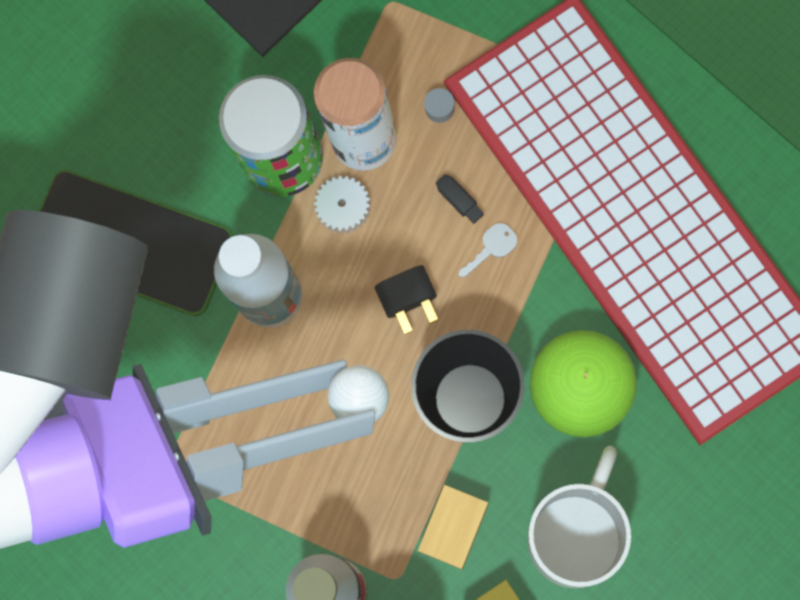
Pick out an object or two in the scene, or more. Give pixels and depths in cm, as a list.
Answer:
- mug (580, 531): 129.0 cm
- cup (467, 385): 131.6 cm

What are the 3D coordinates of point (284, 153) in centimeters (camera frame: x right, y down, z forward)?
(-8.6, -10.9, 124.3)

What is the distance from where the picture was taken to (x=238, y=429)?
4.349ft

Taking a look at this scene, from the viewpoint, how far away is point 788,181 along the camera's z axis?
133.4 cm

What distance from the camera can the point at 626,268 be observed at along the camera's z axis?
1.312 meters

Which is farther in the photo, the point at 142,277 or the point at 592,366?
the point at 142,277

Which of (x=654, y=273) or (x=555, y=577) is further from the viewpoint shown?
(x=654, y=273)

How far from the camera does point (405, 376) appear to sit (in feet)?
4.346

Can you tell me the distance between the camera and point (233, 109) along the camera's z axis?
1.247 meters

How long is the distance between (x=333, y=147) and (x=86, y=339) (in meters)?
0.452

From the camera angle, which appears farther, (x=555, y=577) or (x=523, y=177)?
(x=523, y=177)

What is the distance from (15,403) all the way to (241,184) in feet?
1.526

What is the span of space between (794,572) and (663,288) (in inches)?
9.47

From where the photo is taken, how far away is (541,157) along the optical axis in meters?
1.336

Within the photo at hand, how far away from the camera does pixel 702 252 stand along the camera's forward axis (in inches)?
51.70

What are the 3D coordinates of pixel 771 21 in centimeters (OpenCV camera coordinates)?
(48.7, -36.5, 218.0)

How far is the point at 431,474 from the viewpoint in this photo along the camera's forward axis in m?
1.309

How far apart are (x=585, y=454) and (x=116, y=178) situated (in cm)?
44.4
